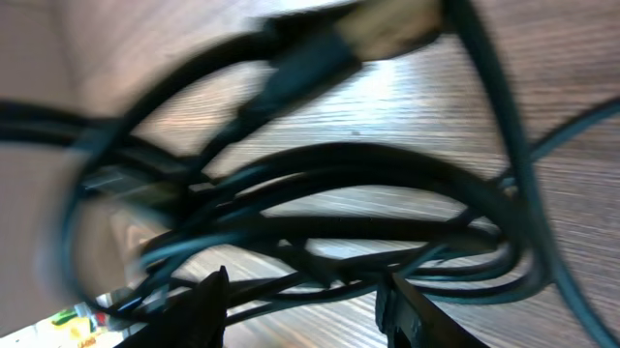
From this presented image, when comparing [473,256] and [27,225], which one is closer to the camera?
[473,256]

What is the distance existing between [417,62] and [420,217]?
0.308ft

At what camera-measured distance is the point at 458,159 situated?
17.3 centimetres

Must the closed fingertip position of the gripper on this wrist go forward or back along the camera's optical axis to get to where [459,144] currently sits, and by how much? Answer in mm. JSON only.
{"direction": "forward", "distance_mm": 76}

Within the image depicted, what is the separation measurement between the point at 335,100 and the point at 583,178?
0.142m

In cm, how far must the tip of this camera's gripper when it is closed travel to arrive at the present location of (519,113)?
13.1

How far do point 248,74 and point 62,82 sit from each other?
2.147 ft

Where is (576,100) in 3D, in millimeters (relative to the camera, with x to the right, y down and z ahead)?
(116, -32, 134)

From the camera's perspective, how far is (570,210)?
14.5 cm

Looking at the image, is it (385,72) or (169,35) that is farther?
(169,35)

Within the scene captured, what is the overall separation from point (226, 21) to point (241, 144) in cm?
11.2

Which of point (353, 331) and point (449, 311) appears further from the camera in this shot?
point (353, 331)

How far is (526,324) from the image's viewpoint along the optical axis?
0.170 m

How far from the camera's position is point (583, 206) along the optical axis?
141mm

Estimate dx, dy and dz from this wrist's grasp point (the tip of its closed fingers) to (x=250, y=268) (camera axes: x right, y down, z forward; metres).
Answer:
(-0.064, 0.074, 0.265)

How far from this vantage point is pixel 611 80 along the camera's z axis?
12.5 cm

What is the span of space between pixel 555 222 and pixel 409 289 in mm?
117

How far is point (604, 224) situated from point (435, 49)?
0.113 meters

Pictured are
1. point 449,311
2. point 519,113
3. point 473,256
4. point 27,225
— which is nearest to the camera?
point 519,113

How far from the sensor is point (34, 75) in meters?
0.659

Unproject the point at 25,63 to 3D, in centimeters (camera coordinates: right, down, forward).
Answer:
(-58.4, -22.9, 64.7)

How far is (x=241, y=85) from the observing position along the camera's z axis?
0.942 feet

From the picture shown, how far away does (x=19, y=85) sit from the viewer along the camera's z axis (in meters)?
0.644

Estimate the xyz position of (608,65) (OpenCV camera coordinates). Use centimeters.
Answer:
(12.1, -4.3, 12.5)

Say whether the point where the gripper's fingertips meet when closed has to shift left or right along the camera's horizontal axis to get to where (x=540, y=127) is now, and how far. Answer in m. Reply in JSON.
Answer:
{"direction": "right", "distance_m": 0.109}

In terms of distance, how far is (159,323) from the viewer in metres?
0.062

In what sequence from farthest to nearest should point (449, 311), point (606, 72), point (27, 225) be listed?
point (27, 225), point (449, 311), point (606, 72)
